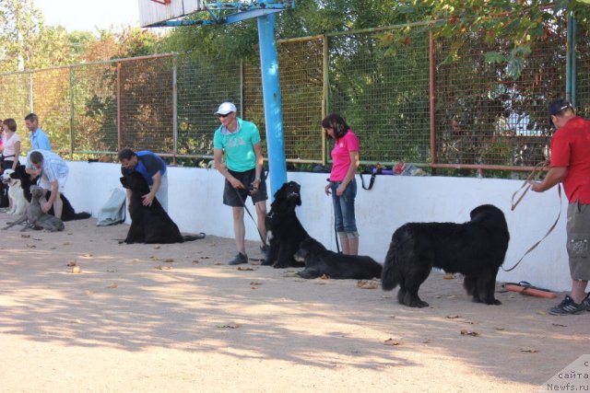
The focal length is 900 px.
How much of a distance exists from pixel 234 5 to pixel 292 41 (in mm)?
1251

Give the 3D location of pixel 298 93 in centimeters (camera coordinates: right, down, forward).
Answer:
(5, -147, 1276)

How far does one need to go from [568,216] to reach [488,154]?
2.37 metres

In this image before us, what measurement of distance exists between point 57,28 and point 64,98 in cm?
2308

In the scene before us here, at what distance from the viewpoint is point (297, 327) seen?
23.8ft

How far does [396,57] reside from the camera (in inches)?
439

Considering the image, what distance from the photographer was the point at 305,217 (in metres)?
12.3

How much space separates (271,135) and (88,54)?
26.4m

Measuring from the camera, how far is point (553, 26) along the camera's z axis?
914 centimetres

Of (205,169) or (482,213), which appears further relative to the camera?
(205,169)

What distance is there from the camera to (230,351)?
6.38 metres

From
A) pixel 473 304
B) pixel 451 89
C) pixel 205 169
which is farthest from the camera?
pixel 205 169

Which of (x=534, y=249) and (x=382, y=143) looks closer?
(x=534, y=249)

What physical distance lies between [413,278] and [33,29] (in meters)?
29.0

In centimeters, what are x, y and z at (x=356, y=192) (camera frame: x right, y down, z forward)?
(73, -4, 1071)

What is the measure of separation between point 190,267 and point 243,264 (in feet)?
2.17

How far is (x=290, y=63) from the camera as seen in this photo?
12.8 m

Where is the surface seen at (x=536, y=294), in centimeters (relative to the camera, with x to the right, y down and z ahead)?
(235, 96, 872)

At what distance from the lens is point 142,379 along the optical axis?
5621 millimetres

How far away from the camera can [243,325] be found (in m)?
7.32

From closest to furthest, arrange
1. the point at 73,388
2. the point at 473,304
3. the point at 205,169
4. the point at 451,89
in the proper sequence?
the point at 73,388, the point at 473,304, the point at 451,89, the point at 205,169

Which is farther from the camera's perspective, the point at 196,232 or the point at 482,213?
the point at 196,232

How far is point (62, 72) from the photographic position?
1911cm
